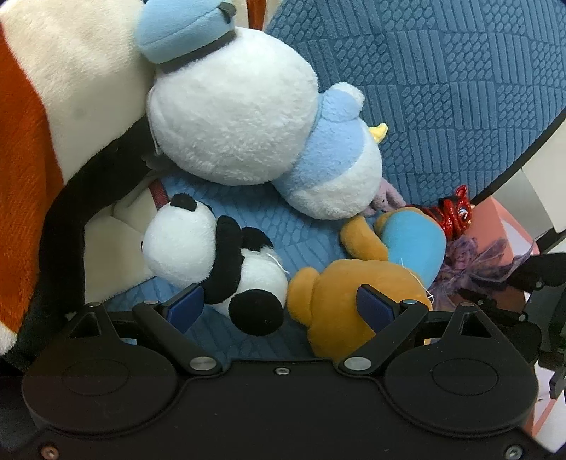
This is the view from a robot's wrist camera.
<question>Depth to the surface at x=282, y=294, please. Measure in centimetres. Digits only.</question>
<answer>16.8</answer>
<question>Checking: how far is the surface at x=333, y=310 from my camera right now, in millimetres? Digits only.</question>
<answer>172</answer>
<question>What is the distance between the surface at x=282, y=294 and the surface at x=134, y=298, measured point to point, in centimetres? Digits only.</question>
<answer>10.8</answer>
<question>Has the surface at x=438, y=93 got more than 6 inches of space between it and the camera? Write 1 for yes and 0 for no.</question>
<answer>1</answer>
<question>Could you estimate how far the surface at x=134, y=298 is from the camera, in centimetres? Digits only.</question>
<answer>16.6</answer>
